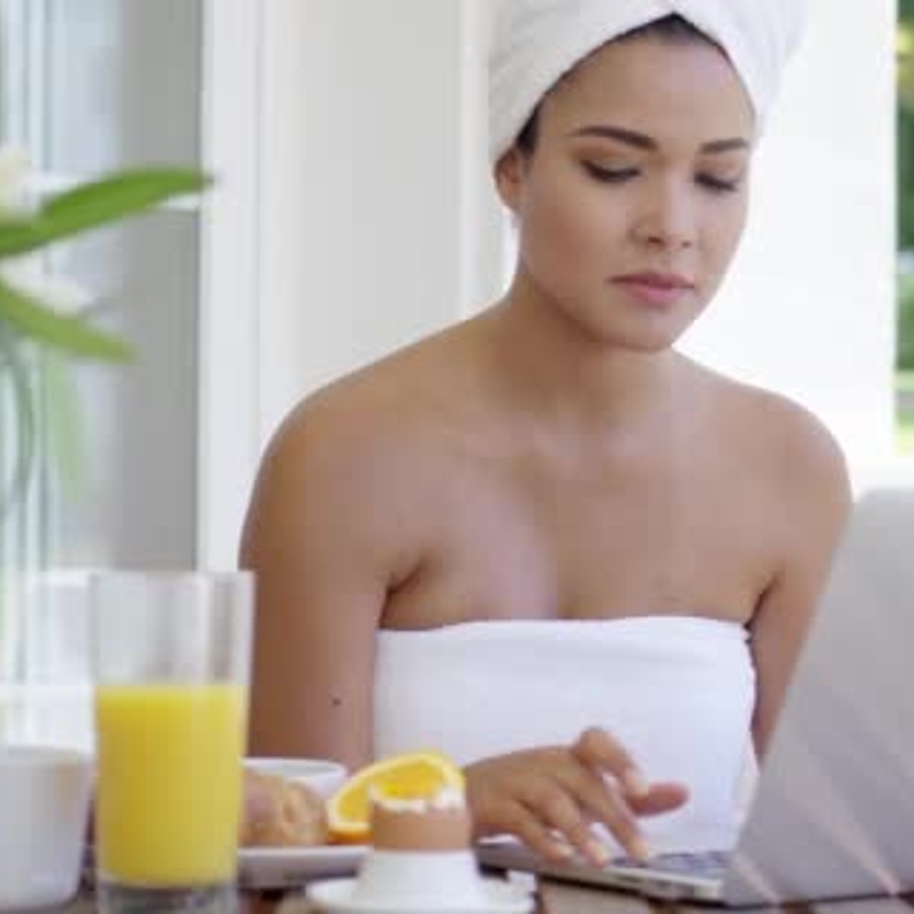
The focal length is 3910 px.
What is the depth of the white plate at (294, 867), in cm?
184.7
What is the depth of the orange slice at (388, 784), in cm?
185.1
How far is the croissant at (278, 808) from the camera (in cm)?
186.9
